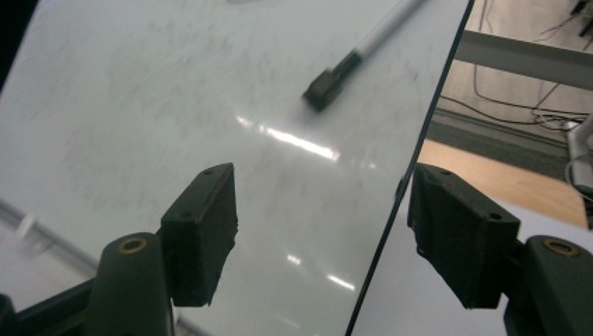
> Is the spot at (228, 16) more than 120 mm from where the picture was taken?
Yes
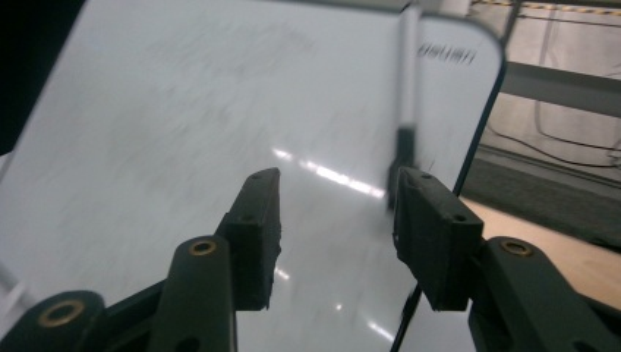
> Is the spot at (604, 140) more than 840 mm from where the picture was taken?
Yes
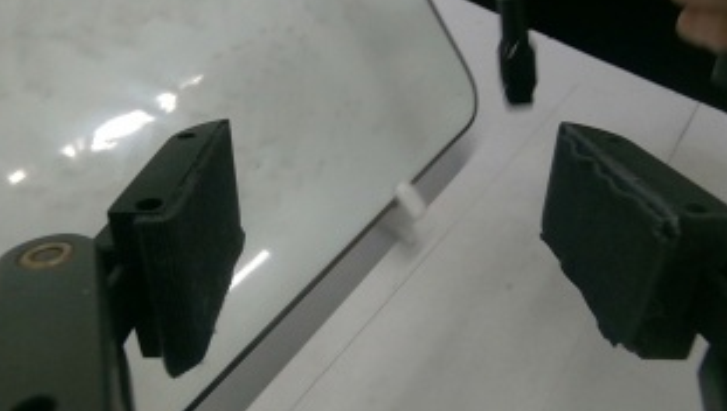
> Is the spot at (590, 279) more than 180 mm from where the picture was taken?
No
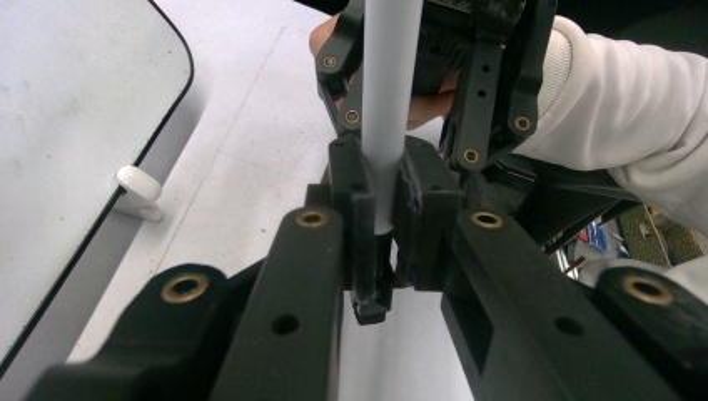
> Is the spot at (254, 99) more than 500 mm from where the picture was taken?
No
